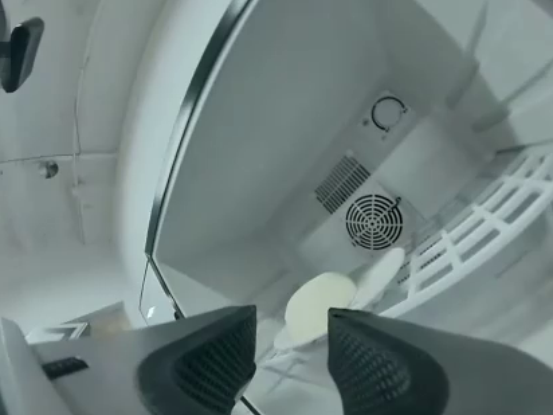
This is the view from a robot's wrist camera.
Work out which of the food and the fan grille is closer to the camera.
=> the food
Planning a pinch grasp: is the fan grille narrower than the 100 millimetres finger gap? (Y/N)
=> Y
